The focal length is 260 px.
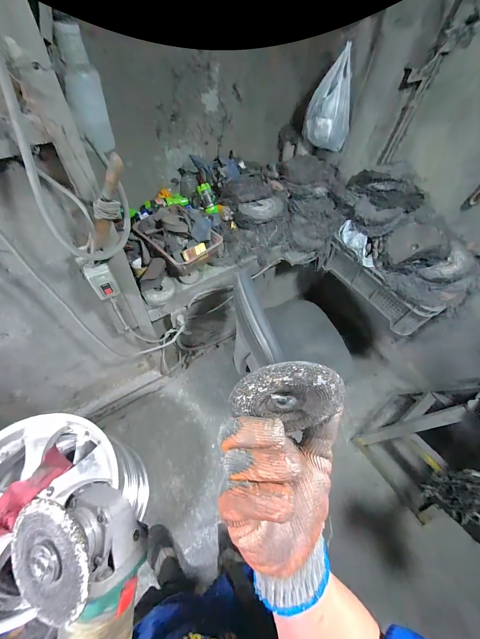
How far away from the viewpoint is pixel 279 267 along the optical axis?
1428 millimetres

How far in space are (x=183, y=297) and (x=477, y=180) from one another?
1.087 metres

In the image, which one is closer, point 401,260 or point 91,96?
point 91,96

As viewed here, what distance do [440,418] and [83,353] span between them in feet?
4.645

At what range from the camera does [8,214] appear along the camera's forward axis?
21.52 inches

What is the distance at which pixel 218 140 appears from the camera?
1066mm

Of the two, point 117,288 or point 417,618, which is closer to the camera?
point 117,288

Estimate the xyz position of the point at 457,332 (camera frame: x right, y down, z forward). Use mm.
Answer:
(921, 54, 1083)

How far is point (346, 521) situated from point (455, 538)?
43.9cm

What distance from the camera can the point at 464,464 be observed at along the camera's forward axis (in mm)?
1129

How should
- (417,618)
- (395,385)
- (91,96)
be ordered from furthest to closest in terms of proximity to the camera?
(395,385), (417,618), (91,96)

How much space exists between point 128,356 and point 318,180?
3.501ft

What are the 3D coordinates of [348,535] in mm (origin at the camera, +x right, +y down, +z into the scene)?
(445, 884, 1043)

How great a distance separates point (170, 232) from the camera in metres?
0.964

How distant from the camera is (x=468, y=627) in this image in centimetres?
89.1

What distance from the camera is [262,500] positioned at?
0.526 ft

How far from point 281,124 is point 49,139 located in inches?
39.51

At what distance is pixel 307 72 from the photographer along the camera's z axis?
3.263ft

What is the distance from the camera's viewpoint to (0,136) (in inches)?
17.19

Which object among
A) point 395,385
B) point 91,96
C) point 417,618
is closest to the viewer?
point 91,96

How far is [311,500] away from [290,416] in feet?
0.222

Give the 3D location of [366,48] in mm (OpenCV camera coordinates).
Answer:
(422, -906, 853)

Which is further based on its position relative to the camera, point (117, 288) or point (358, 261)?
point (358, 261)
